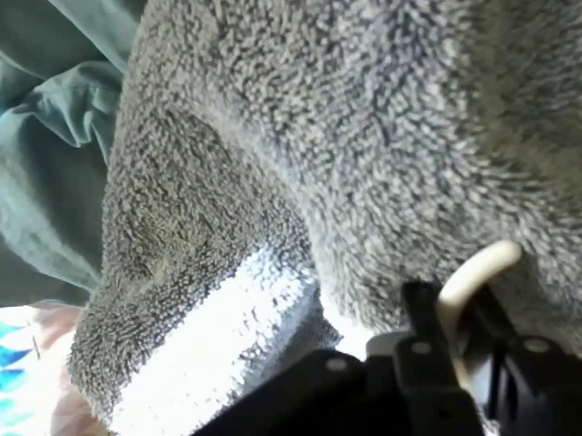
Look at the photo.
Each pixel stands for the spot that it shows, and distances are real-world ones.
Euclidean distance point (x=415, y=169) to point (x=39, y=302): 28 cm
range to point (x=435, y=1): 13 cm
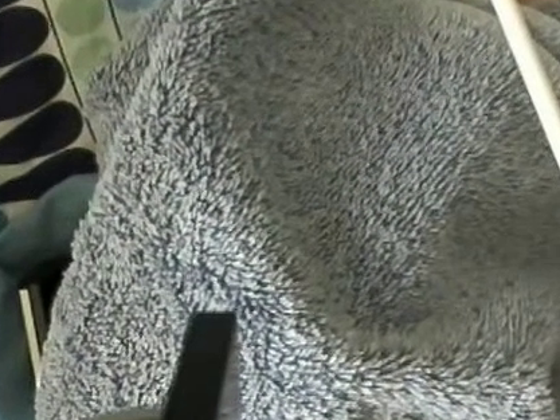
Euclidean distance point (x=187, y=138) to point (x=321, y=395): 8 cm
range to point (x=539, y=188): 31 cm
